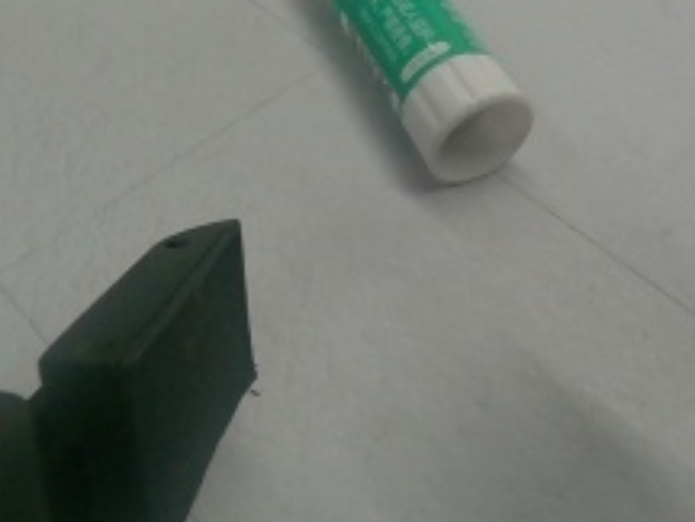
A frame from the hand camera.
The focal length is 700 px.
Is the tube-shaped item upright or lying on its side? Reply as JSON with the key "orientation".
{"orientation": "lying on its side"}
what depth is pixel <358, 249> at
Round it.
0.15 m.
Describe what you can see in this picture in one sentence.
A green and white tube that looks like a glue stick lies on a pale grey surface marked with thin lines, with a dark gripper finger reaching in from the lower left.
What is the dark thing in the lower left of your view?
A gripper finger
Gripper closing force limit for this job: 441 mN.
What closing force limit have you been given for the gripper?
441 mN
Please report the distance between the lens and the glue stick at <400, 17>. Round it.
0.15 m.
